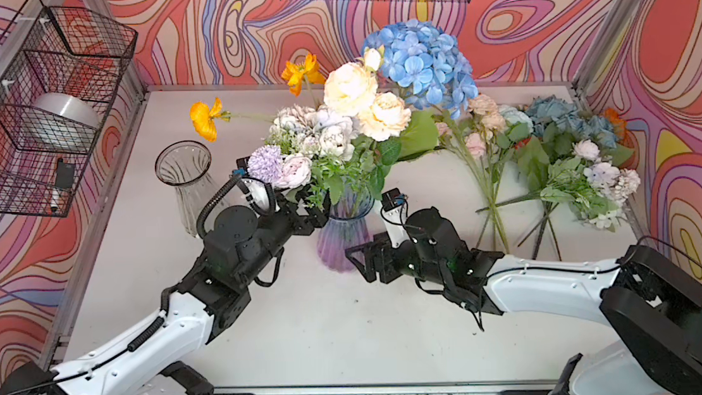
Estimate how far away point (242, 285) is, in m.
0.63
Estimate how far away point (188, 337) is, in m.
0.55
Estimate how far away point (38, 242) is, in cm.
85.4
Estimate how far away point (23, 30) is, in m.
0.79
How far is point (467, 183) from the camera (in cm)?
104.2
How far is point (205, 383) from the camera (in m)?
0.67
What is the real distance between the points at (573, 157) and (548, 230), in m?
0.16
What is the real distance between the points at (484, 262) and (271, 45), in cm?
76.1
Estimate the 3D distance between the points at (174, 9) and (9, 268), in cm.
63.0
